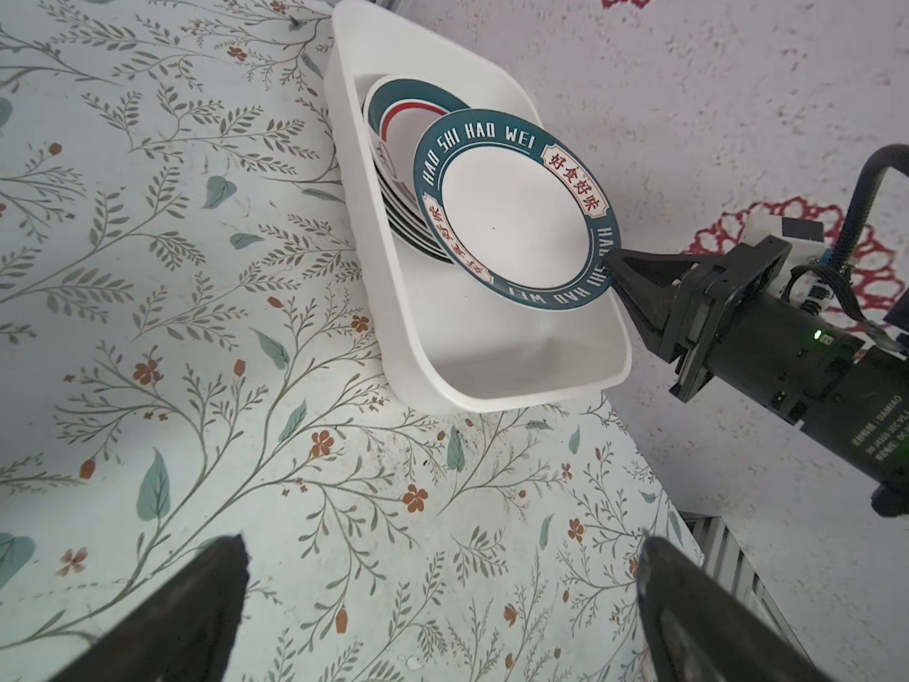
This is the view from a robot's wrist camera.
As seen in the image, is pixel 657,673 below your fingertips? Yes.
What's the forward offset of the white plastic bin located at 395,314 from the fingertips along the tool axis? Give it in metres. 0.183 metres.
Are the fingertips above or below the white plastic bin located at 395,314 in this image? Below.
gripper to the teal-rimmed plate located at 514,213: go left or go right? Right.
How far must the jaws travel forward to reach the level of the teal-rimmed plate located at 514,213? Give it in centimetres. 28.1 centimetres.
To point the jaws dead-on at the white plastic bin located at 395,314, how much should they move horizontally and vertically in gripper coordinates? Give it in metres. Left by 0.034 metres and down by 0.031 metres.
